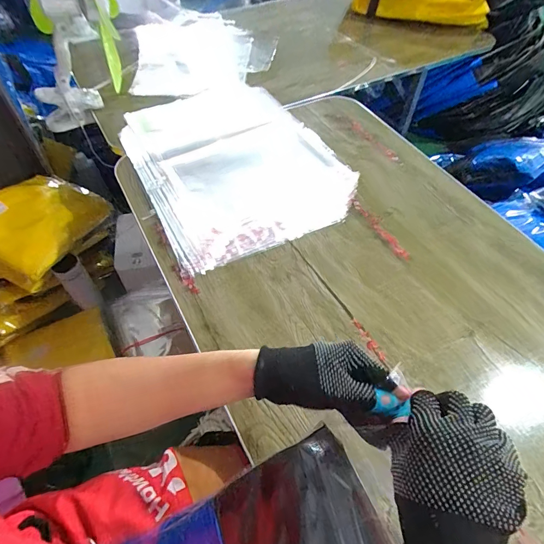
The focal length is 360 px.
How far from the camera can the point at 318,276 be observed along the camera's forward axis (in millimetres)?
580

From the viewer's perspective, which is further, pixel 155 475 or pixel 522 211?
pixel 522 211

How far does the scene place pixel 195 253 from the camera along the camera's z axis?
58.2 centimetres

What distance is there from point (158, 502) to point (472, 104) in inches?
66.53

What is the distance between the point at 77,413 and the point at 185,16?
3.949 feet

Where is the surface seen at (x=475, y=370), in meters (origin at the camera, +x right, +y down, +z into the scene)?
(0.276, 0.134, 0.493)

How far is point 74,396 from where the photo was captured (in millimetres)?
333

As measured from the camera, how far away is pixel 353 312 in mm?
545

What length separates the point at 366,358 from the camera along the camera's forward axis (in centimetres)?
32.4

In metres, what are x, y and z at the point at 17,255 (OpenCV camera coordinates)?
(-0.558, -0.035, 0.794)

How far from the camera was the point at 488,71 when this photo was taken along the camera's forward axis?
4.520 feet

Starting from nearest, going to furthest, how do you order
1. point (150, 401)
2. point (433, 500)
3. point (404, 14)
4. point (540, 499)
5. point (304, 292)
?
point (433, 500)
point (150, 401)
point (540, 499)
point (304, 292)
point (404, 14)

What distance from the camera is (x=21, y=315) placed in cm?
88.0

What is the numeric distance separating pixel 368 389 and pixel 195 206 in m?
0.49

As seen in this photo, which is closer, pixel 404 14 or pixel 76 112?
pixel 76 112

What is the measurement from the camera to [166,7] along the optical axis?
1146 millimetres

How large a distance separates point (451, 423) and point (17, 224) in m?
0.89

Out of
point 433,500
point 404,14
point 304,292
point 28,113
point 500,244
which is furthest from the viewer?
point 404,14

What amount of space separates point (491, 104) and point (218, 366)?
165.9cm

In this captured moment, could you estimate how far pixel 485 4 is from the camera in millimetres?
1111

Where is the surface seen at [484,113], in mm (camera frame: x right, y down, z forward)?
(875, -652, 1490)

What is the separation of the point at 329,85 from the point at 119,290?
2.830 ft

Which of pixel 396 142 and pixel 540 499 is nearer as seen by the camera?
pixel 540 499
